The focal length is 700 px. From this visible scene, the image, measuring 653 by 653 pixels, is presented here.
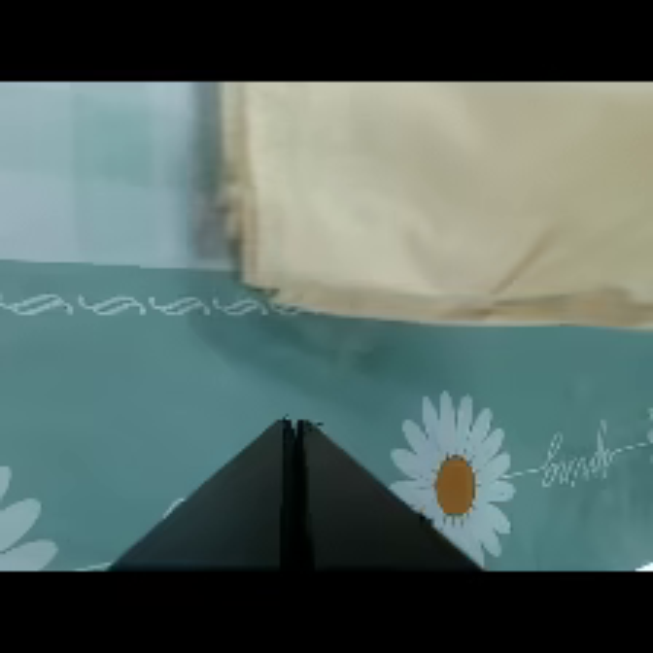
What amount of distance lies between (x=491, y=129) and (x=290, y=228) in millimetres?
200

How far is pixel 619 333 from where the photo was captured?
59.4cm

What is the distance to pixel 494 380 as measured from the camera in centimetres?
48.3

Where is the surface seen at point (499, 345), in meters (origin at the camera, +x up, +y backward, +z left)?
(-0.005, -0.491, -0.137)

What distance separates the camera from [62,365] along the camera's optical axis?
30.3 centimetres

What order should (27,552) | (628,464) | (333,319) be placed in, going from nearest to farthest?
1. (27,552)
2. (333,319)
3. (628,464)

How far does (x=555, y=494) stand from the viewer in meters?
0.514

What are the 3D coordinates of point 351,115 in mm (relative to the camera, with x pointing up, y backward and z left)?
(134, -421, -28)

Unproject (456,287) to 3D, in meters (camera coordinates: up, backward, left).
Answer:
(0.034, -0.466, -0.101)

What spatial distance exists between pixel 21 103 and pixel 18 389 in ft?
0.407

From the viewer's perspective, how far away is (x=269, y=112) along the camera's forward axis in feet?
1.261

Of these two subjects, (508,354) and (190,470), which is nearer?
(190,470)

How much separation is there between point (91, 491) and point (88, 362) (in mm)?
56

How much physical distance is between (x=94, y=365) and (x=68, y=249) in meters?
0.053

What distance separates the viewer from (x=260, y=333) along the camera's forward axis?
0.368 meters

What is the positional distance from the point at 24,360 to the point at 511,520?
0.340 meters

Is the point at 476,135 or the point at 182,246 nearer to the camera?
the point at 182,246

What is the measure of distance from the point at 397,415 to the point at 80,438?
194mm

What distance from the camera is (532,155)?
20.60 inches

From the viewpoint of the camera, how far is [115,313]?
12.59 inches

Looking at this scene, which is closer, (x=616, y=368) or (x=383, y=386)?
(x=383, y=386)

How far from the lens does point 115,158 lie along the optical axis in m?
0.328

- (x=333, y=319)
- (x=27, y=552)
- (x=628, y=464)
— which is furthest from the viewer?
(x=628, y=464)
